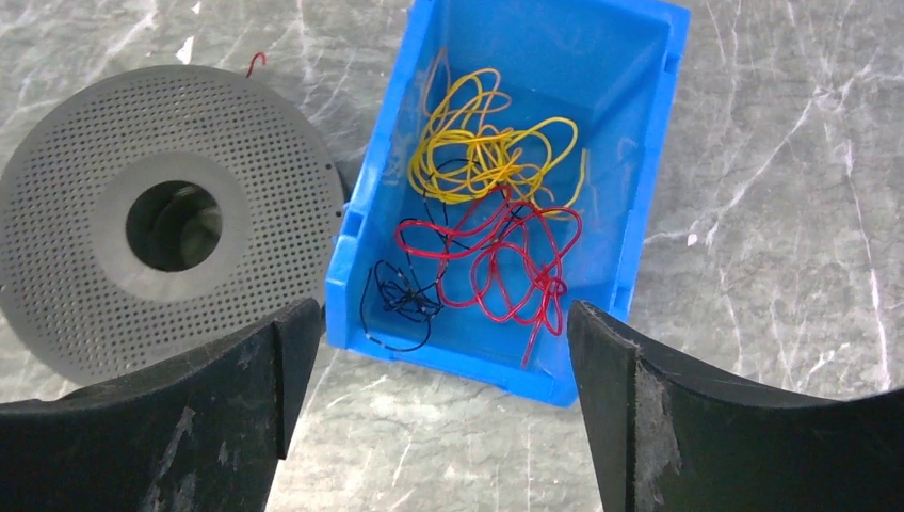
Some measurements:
Prompt: Which border of the image, right or left, is farther from the disc at (171, 186)?
[A] left
[B] right
Response: [B] right

Prompt: To close the horizontal gap between the disc at (171, 186) and the gripper by moving only the gripper, should it be shifted right or left?
[A] right
[B] left
Response: [B] left

